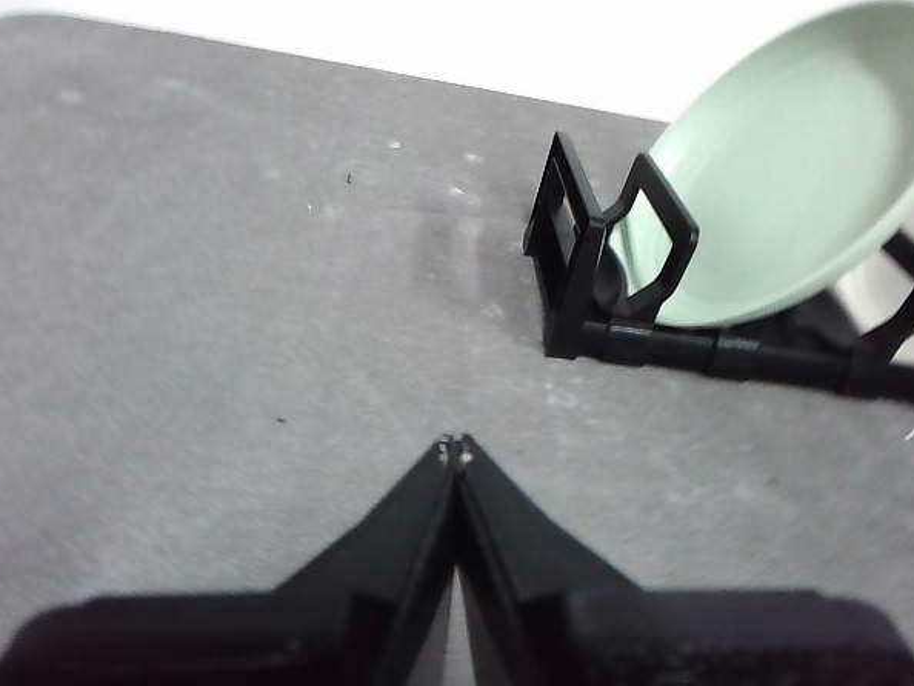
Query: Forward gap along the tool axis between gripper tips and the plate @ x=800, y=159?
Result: 26.4 cm
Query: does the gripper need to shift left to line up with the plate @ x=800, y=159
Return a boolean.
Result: false
